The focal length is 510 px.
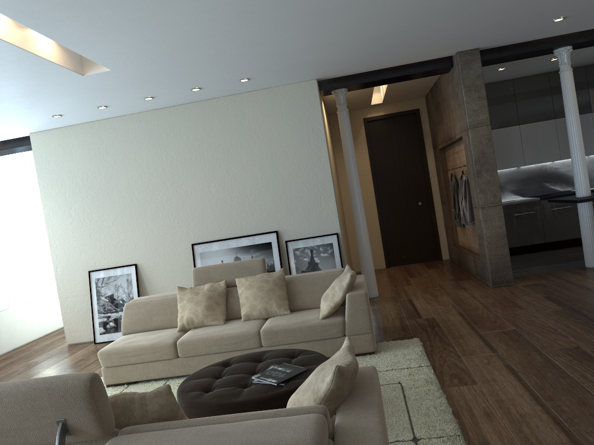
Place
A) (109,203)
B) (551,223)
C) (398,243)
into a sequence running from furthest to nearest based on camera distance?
(398,243) > (551,223) > (109,203)

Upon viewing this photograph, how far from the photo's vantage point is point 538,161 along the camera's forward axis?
893cm

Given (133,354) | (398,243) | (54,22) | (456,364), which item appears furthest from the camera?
(398,243)

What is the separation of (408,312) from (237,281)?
6.82ft

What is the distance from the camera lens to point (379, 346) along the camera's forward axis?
15.6 ft

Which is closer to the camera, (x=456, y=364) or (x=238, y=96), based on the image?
(x=456, y=364)

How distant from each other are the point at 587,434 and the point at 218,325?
128 inches

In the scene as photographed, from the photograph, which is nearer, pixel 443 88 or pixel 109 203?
pixel 109 203

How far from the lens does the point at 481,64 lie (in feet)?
22.5

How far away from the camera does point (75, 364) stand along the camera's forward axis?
19.8 ft

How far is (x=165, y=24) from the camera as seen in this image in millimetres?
4053

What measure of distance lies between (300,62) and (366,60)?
88cm

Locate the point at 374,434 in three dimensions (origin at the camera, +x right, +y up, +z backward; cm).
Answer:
(27, -74, -180)

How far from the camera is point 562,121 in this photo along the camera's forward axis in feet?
29.0

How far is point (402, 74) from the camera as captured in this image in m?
6.78

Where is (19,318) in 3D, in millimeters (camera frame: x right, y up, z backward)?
(-4188, -1457, -7761)

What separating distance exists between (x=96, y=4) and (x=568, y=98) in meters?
5.86

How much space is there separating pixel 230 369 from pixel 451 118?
5268 millimetres

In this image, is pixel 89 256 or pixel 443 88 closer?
pixel 89 256

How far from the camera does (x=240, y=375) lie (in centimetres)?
344

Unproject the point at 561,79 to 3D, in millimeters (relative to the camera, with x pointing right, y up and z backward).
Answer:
(3469, 1881, -6739)

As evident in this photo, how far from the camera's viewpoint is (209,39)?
4.54 m

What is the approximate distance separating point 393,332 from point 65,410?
3.84 m
